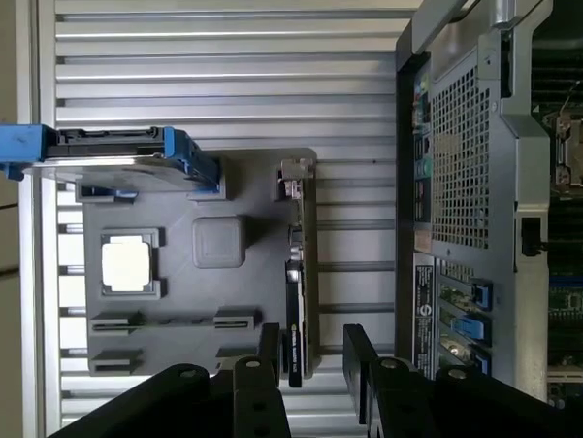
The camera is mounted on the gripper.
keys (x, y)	keys not found
